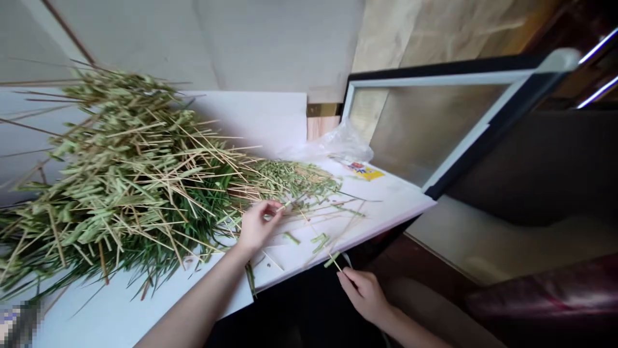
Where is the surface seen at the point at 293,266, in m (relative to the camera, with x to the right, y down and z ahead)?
(-0.018, 0.235, 0.304)

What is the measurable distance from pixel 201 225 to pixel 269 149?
492 millimetres

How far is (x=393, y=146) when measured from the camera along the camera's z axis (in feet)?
2.292

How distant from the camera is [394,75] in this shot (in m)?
0.580

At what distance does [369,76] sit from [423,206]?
651 millimetres

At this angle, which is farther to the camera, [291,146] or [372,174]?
[291,146]

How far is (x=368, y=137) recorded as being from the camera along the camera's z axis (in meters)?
0.666

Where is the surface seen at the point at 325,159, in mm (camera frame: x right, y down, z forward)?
(110, -112, 759)

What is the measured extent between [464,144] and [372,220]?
0.342 m

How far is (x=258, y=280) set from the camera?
0.923ft

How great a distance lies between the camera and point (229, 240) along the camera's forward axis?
1.132 ft

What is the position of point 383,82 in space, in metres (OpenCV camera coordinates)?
(0.312, -0.484, 0.595)

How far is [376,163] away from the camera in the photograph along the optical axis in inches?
28.42

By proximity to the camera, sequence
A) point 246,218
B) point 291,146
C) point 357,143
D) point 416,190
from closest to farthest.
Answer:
1. point 246,218
2. point 416,190
3. point 357,143
4. point 291,146

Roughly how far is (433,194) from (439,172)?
0.338 feet

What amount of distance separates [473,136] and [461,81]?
0.511 metres

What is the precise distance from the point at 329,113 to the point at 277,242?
936 millimetres

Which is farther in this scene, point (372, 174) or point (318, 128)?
point (318, 128)

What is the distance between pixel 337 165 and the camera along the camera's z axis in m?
0.701

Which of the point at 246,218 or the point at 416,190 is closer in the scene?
the point at 246,218

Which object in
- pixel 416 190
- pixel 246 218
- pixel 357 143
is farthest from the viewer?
pixel 357 143

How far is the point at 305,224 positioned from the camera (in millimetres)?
393

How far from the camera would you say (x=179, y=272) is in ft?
0.947
